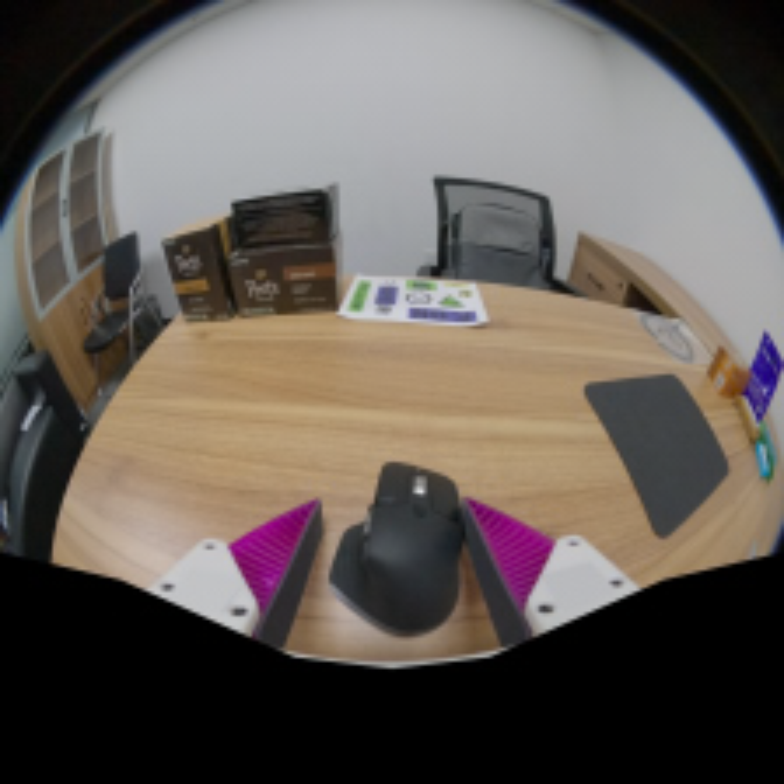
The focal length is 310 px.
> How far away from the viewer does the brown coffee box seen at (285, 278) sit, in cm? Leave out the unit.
36.2
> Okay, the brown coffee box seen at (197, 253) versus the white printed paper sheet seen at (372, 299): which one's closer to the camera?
brown coffee box
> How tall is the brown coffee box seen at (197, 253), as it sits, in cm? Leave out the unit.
14.7
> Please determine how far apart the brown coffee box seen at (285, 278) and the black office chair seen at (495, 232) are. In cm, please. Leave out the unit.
66.5
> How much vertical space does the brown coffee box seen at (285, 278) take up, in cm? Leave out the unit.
9.3
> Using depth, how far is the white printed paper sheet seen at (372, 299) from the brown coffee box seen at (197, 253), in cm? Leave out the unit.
26.3
